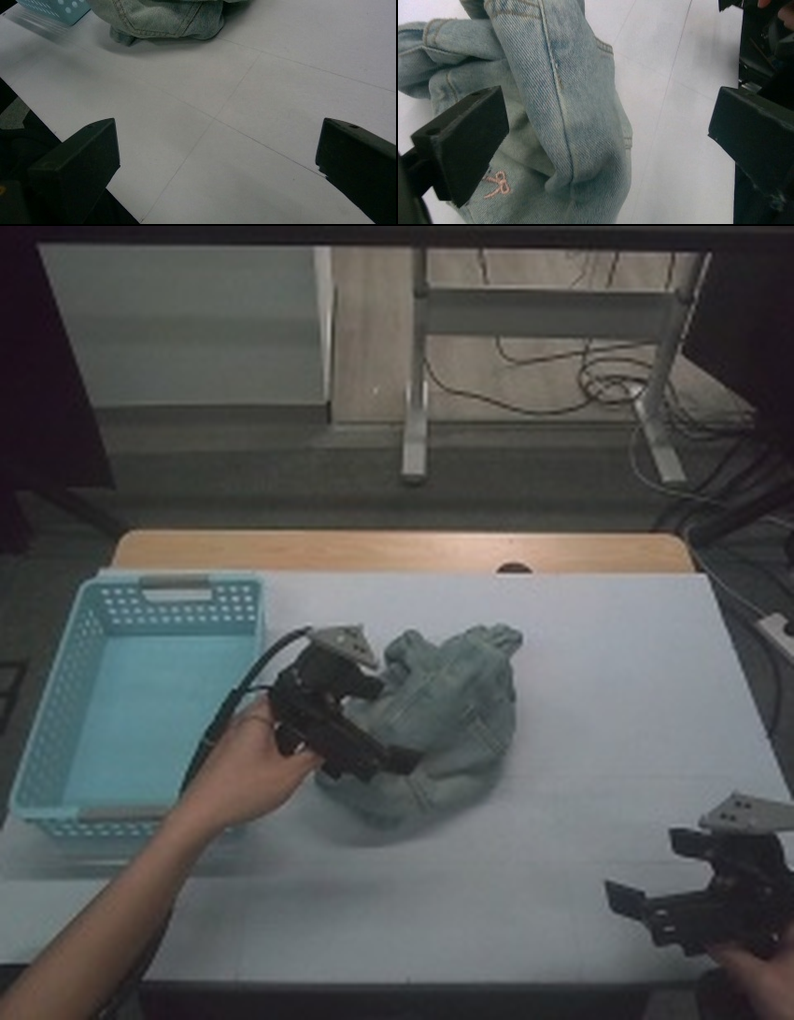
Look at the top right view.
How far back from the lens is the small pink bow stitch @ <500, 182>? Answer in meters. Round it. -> 0.13 meters
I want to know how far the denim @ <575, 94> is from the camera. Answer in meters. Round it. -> 0.11 meters
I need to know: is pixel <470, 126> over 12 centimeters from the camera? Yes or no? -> no
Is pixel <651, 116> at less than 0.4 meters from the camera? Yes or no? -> yes
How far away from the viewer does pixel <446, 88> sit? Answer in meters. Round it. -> 0.14 meters
